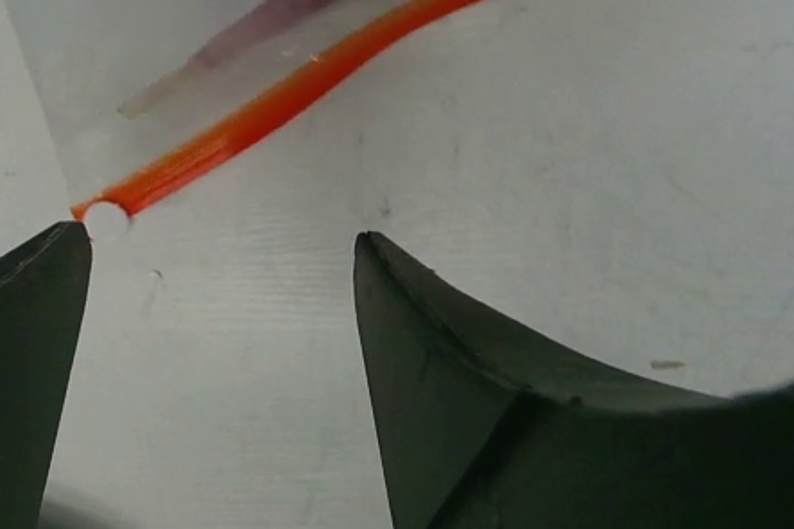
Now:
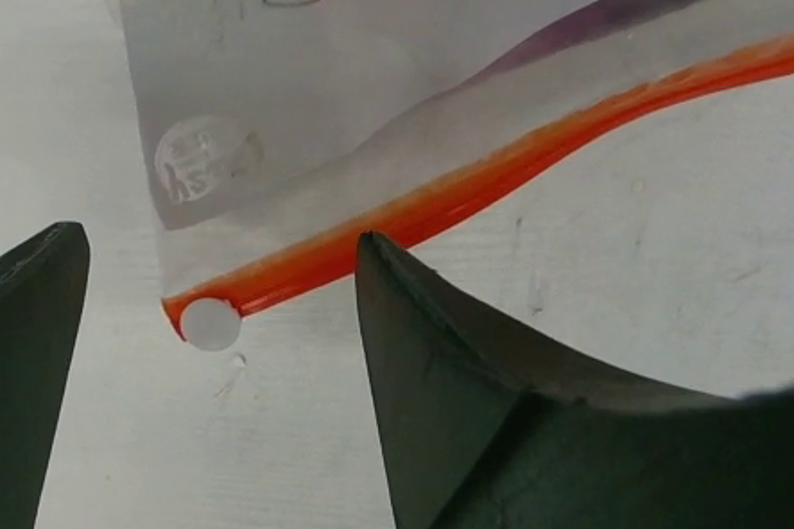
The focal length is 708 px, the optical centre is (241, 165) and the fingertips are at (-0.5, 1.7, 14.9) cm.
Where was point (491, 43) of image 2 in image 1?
out of view
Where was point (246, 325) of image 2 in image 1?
[135, 224]
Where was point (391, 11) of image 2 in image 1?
out of view
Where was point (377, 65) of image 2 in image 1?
out of view
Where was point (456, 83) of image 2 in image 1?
[248, 11]
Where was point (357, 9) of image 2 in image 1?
out of view
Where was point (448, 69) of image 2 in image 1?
[240, 2]
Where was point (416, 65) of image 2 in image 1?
[214, 1]
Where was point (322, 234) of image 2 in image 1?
[179, 145]
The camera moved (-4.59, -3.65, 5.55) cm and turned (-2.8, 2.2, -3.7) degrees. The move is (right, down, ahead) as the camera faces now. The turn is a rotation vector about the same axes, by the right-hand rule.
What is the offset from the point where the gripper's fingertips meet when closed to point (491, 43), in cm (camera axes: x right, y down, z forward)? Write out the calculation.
Same point in image 1: out of view, so can't triangulate
Estimated depth ≈ 13.8 cm
Right of the camera = (x - centre x) * depth / focal length = (491 - 241) * 13.8 / 708 = 4.9 cm
Down from the camera = (y - centre y) * depth / focal length = (43 - 165) * 13.8 / 708 = -2.4 cm
Offset = (right, down, depth) - fingertips = (4.9, -2.4, 13.8) - (-0.5, 1.7, 14.9) = (5.4, -4.1, -1.1) cm
Between the fingers? no
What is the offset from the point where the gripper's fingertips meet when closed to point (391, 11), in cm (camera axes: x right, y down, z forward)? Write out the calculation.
Same point in image 1: out of view, so can't triangulate
Estimated depth ≈ 13.0 cm
Right of the camera = (x - centre x) * depth / focal length = (391 - 241) * 13.0 / 708 = 2.8 cm
Down from the camera = (y - centre y) * depth / focal length = (11 - 165) * 13.0 / 708 = -2.8 cm
Offset = (right, down, depth) - fingertips = (2.8, -2.8, 13.0) - (-0.5, 1.7, 14.9) = (3.3, -4.5, -1.9) cm
Between the fingers? no
